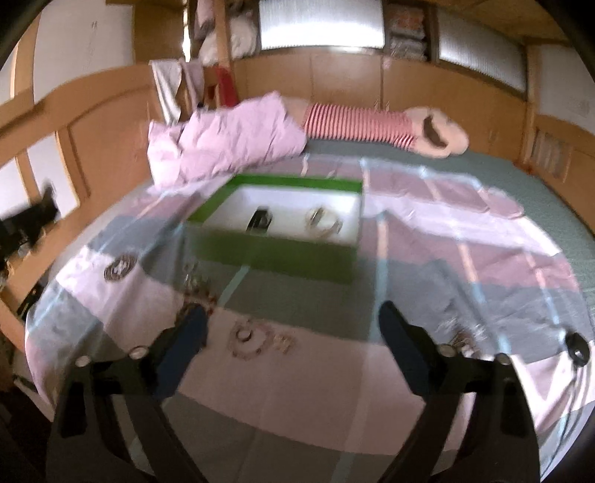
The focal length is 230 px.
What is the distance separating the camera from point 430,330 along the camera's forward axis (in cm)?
23.8

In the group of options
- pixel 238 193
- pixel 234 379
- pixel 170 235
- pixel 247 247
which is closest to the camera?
pixel 234 379

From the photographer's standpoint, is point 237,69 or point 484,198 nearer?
point 484,198

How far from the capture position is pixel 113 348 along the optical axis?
222 mm

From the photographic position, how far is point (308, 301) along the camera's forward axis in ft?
0.972

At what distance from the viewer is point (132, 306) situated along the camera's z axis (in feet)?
0.932

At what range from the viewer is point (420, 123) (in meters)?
0.806

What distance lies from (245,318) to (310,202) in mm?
277

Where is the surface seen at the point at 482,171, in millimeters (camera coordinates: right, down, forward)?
(796, -299, 690)

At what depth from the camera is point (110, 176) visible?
50.9 centimetres

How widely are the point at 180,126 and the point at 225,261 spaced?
66.0cm

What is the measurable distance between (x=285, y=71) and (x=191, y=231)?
1141 millimetres

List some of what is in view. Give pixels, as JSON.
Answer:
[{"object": "pink bead bracelet", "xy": [250, 339]}]

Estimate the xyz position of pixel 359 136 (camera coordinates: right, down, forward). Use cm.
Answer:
(29.5, -47.6, 92.6)

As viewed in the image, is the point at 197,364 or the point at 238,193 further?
the point at 238,193

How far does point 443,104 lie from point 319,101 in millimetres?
712

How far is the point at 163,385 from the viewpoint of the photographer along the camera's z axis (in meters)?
0.061

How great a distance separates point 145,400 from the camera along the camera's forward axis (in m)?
0.045
